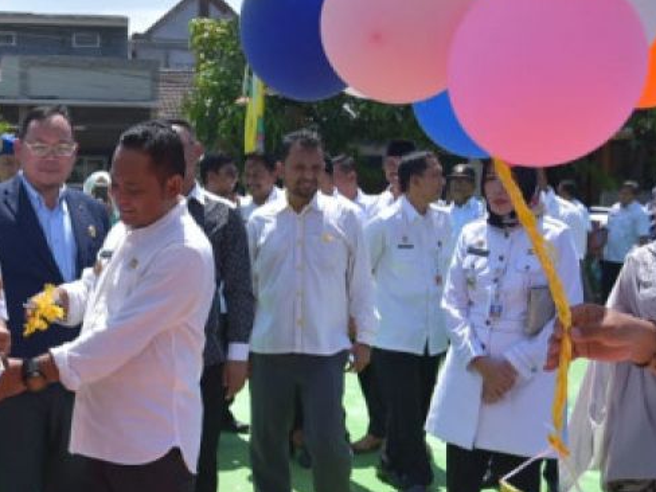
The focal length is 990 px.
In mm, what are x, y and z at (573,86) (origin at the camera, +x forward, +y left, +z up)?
(2170, -493, 325)

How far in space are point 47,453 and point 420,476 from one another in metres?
2.72

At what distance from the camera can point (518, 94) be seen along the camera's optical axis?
2185mm

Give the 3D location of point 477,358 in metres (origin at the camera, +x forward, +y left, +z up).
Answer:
(4.60, -0.66, -0.51)

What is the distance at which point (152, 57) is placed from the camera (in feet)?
114

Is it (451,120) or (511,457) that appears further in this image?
(511,457)

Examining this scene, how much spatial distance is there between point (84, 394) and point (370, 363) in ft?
13.8

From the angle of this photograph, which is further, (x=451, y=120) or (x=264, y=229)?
(x=264, y=229)

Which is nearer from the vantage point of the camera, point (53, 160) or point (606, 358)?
point (606, 358)

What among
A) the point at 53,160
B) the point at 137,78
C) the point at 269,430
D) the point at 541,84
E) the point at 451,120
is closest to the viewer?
the point at 541,84

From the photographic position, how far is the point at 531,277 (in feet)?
15.2

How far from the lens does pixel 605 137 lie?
2.35 m

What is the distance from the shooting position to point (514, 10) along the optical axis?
217 cm

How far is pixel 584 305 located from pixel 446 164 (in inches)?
830

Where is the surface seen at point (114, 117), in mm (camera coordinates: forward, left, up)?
(29517, 6454, 3907)

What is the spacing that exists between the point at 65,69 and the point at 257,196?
70.1 feet

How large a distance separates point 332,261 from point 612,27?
314 centimetres

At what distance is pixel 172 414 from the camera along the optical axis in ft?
10.3

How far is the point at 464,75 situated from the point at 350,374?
8.25 meters

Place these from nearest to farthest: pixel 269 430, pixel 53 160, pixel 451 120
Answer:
pixel 451 120, pixel 53 160, pixel 269 430

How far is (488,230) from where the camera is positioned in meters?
4.80

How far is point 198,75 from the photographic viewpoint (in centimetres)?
1939

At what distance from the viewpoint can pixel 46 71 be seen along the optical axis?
27.3 meters
